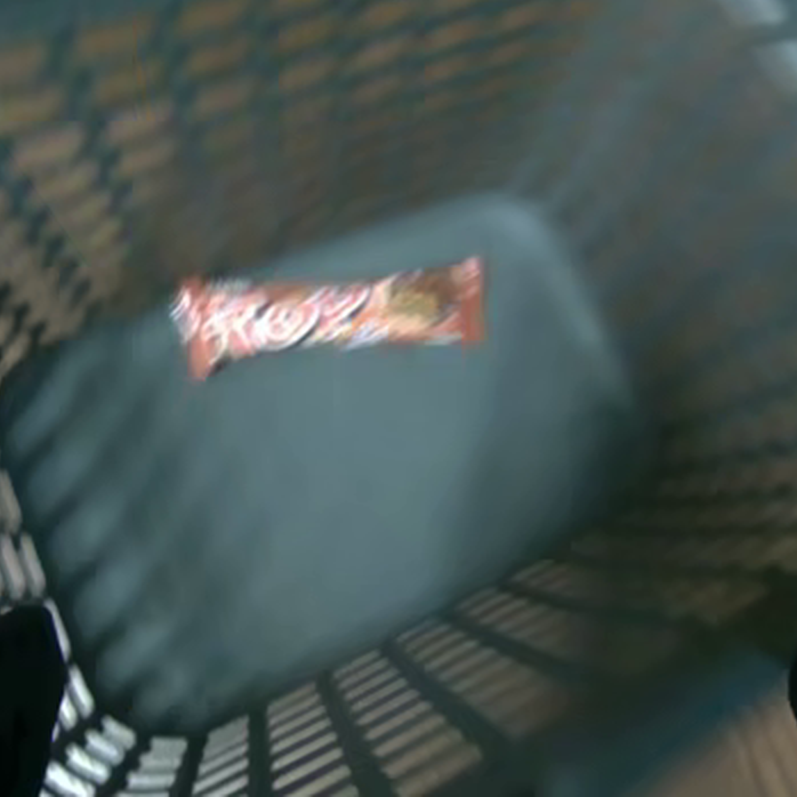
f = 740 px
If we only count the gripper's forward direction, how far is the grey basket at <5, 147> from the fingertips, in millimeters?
Close to 202 millimeters.
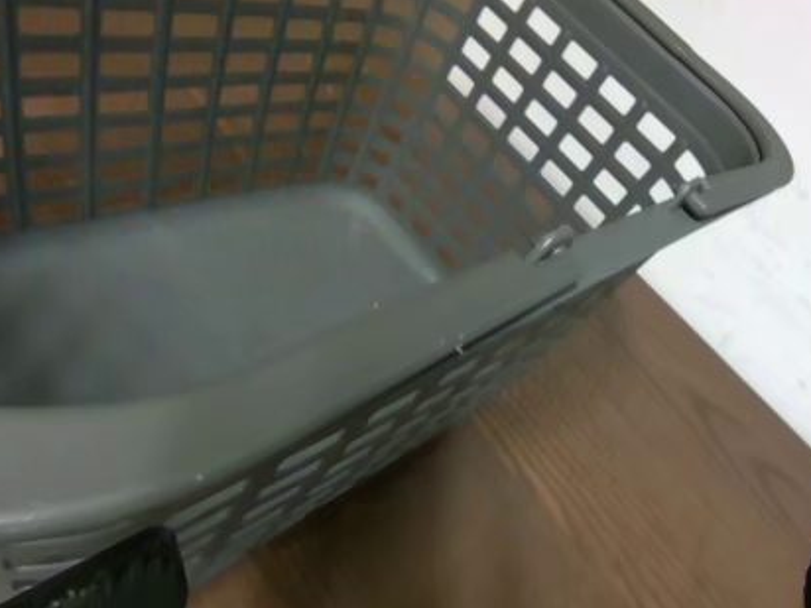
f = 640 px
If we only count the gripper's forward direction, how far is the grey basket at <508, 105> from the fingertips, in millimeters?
Close to 399 millimeters.
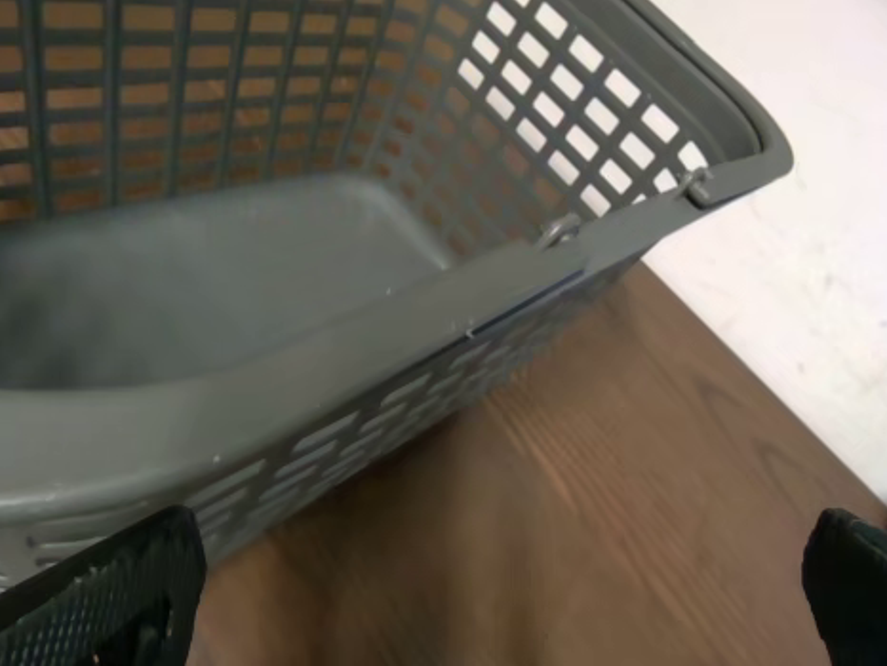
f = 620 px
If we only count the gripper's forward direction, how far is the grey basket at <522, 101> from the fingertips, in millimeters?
Close to 390 millimeters.
